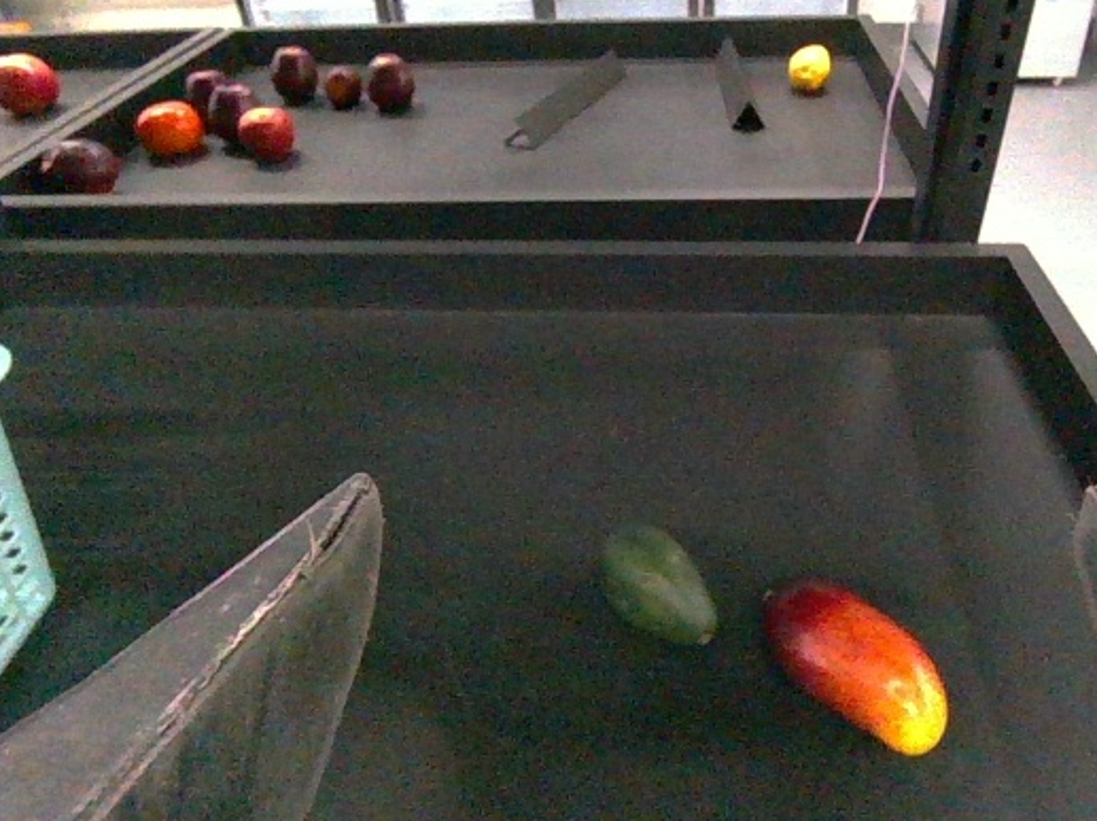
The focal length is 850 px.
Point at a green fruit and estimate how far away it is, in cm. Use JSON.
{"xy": [658, 586], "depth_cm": 52.9}
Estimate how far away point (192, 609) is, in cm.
7.3
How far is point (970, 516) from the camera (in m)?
0.627
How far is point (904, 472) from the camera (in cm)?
66.8
